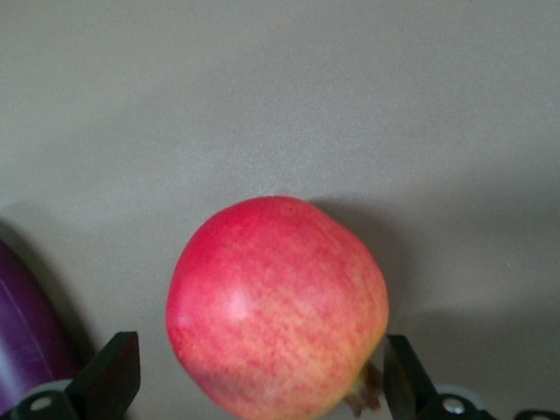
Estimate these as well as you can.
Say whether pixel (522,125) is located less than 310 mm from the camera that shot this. Yes.
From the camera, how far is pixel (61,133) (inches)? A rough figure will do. ~10 in.
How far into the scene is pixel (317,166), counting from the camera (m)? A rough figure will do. ~0.20 m.
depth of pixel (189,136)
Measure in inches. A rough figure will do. ~9 in.
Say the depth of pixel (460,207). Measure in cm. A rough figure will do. ~18 cm.
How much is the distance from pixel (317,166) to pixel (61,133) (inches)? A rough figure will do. ~6 in.
